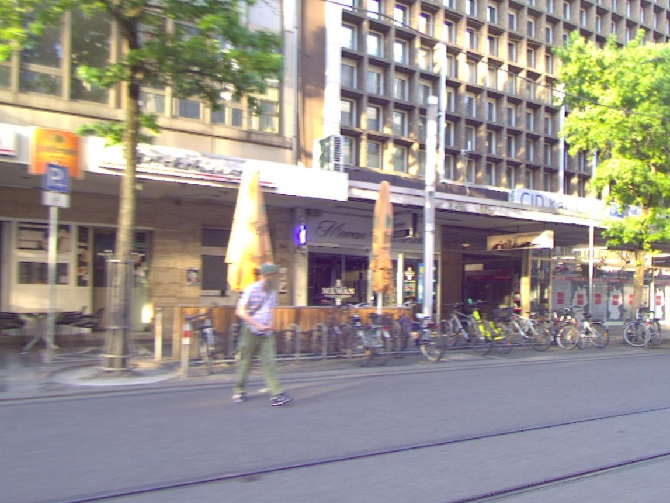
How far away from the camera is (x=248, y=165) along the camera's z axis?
34.8ft

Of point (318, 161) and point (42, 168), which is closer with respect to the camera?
point (42, 168)

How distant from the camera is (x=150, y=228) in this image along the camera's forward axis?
13534 mm

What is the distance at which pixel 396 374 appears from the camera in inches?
368

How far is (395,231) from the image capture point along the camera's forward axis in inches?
610

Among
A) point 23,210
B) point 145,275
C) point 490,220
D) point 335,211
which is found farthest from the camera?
point 490,220

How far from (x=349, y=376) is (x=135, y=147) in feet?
18.4

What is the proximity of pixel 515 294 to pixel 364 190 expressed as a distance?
32.9 feet

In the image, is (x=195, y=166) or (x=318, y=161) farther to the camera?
(x=318, y=161)

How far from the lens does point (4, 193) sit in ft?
39.8

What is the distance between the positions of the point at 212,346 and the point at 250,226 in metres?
2.14

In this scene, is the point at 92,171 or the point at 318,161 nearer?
the point at 92,171

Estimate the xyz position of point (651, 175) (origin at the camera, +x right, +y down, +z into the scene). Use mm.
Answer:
(8826, -2018, 15893)

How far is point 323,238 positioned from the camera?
1592 cm

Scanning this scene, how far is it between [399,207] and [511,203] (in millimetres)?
3090

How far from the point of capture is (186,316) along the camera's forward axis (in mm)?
9004

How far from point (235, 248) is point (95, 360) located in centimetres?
291

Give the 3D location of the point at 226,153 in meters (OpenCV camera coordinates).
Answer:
(-2.65, -2.29, 14.40)

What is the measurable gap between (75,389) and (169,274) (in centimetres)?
612

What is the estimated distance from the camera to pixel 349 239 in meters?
16.4

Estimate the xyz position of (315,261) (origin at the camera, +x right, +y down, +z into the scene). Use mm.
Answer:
(-788, 419, 23887)

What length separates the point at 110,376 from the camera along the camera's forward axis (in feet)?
28.5

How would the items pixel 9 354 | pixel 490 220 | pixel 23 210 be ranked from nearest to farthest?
pixel 9 354 < pixel 23 210 < pixel 490 220
